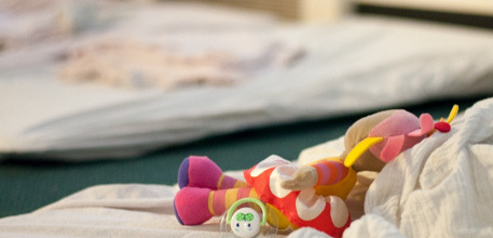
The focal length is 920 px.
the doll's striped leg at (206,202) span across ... 25 millimetres
